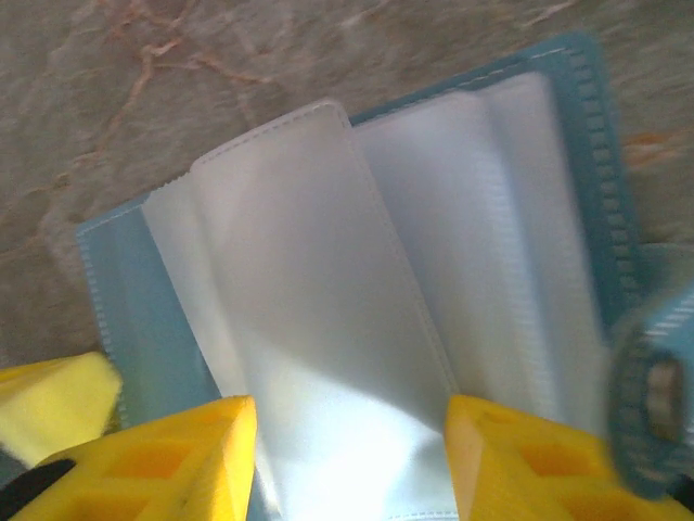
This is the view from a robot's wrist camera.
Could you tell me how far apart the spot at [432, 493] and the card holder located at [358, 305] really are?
4.7 cm
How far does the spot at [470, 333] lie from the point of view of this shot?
9.2 cm
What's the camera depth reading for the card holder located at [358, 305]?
10.1 cm
